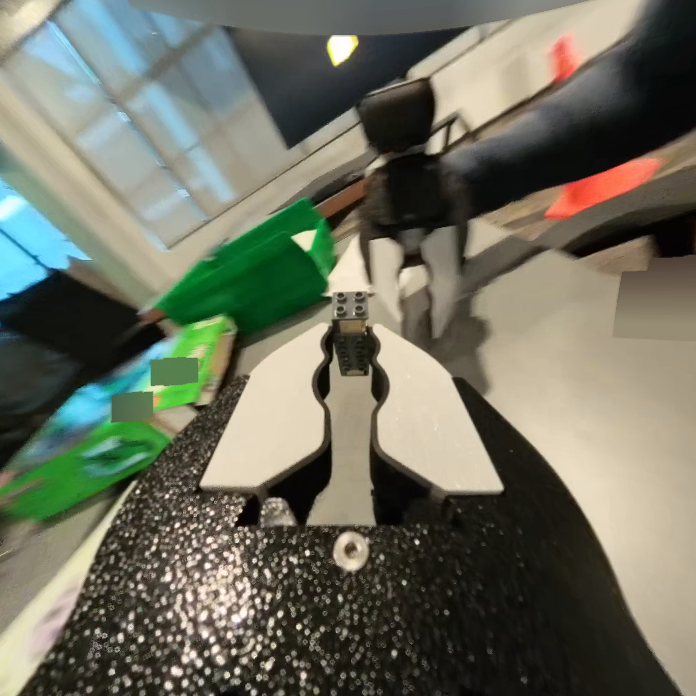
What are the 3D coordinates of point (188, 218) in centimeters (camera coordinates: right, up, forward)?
(-204.1, 166.1, 373.3)

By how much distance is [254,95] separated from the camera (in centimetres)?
314.9

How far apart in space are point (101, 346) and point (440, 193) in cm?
133.0

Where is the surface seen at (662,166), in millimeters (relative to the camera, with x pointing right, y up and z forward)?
(1500, 867, 1392)

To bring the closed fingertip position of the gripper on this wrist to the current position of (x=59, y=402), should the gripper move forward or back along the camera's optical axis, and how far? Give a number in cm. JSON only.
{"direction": "forward", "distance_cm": 252.5}

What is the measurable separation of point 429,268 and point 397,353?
165mm

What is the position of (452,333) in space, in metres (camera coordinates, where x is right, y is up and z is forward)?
(0.106, 0.015, 0.296)

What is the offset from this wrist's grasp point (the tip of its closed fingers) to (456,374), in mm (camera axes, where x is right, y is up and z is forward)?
(95, -32, 112)

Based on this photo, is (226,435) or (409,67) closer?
(226,435)

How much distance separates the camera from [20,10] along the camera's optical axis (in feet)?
8.427

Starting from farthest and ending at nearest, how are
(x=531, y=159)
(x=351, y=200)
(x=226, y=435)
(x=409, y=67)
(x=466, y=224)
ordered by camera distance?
(x=409, y=67), (x=351, y=200), (x=531, y=159), (x=466, y=224), (x=226, y=435)

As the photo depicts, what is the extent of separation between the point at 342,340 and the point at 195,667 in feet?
0.355

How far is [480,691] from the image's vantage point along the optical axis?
3.7 cm

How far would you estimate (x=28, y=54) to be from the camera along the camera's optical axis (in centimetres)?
279.2

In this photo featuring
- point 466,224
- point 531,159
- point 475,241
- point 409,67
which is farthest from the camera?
point 409,67

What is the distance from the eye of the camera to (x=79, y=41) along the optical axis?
9.179ft

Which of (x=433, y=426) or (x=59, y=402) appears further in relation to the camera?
(x=59, y=402)

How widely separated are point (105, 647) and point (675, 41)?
47.0cm

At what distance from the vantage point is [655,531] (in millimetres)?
136

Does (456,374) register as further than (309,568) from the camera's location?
Yes

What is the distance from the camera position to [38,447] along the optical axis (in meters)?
0.407

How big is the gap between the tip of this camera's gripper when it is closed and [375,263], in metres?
0.135

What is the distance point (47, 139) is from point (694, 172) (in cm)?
490.9

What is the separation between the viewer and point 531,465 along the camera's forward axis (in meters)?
0.068

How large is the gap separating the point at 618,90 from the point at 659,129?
5.7 centimetres

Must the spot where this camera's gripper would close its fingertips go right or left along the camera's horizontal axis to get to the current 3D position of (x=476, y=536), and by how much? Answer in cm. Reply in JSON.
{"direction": "right", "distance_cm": 2.4}

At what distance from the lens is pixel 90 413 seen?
1.330 feet
